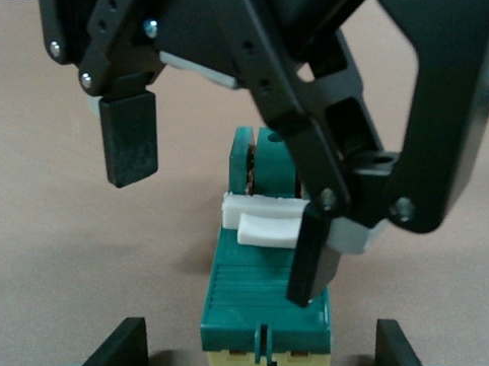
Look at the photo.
Input: What's the distance from the claw tips to the white lever at (x=266, y=222)? (Unit: metres) Just the number.
Output: 0.056
